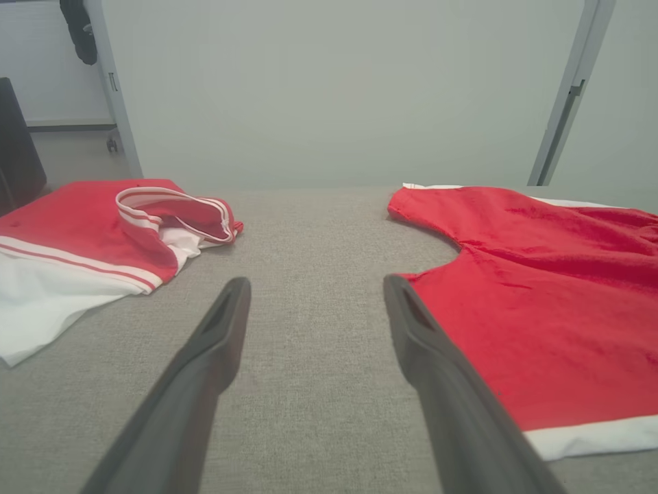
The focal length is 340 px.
viewer distance to the spot at [288, 297]:
28.2 centimeters.
the spot at [654, 265] camera distance:
26.9 centimeters.
the spot at [88, 273] depth value:
28.3 centimeters.
the spot at [559, 113] observed depth:
77.3 centimeters.
range to the spot at [45, 103]:
208.8 centimeters.
